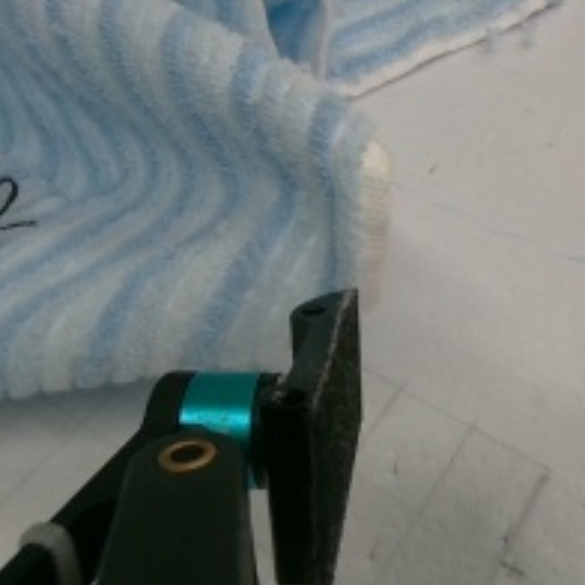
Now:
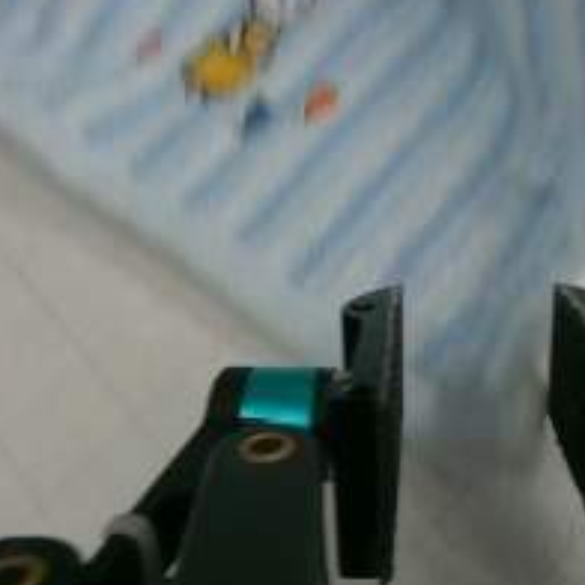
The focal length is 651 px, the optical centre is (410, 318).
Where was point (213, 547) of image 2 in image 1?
on the gripper
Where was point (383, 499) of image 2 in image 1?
on the gripper
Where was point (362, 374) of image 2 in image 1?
on the gripper
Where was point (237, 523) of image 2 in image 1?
on the gripper
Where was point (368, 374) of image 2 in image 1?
on the gripper
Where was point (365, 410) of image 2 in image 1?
on the gripper
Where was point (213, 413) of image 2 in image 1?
on the gripper
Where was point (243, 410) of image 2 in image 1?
on the gripper
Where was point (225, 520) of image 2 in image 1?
on the gripper
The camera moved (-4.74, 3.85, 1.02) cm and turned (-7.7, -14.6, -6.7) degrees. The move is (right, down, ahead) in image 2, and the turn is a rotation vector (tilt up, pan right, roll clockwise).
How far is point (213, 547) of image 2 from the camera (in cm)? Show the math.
Same point in image 1: it moves with the camera, so can't triangulate
Estimated depth ≈ 5.7 cm
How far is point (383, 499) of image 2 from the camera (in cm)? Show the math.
Same point in image 1: it moves with the camera, so can't triangulate
Estimated depth ≈ 7.6 cm
